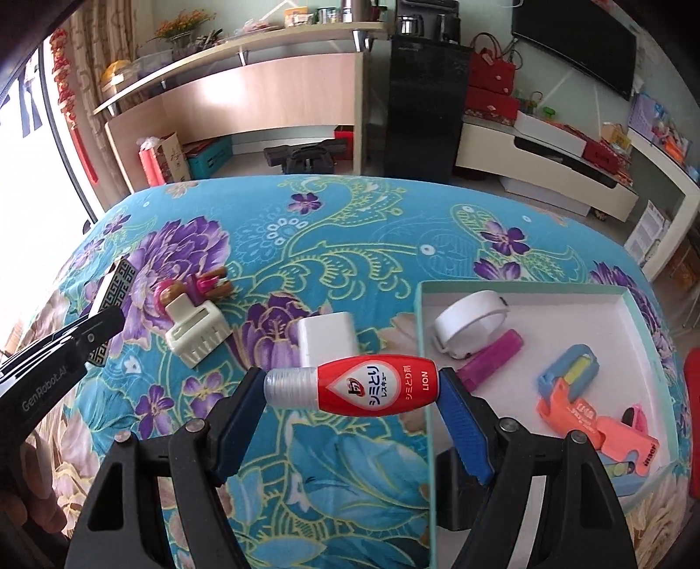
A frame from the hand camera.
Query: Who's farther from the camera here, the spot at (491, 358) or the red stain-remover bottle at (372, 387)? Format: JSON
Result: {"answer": "spot at (491, 358)"}
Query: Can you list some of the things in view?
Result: bottle, floral tablecloth, open box, white claw clip, television, red bag
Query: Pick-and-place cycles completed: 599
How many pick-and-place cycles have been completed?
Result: 599 cycles
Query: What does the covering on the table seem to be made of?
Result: It seems to be made of fabric.
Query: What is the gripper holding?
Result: a small red bottle
